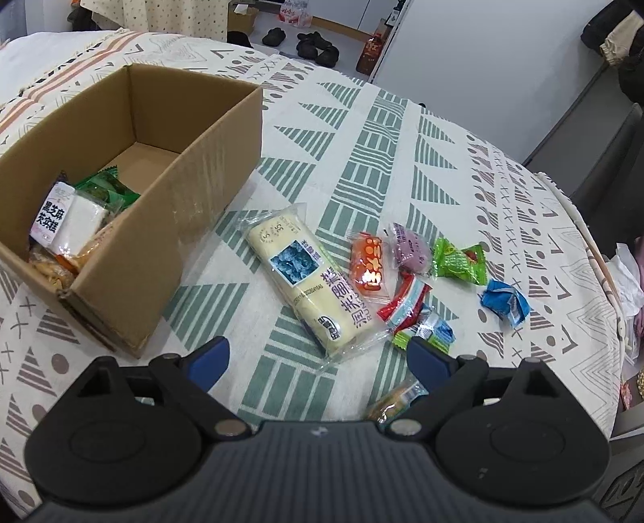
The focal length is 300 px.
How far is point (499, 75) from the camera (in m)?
0.983
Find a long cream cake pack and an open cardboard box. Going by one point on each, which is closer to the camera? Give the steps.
Long cream cake pack: at (302, 278), depth ≈ 20.9 cm
Open cardboard box: at (169, 209), depth ≈ 13.8 cm
Depths: 13.8 < 20.9
Closer: open cardboard box
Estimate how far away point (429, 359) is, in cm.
11.1
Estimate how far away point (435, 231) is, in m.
0.306
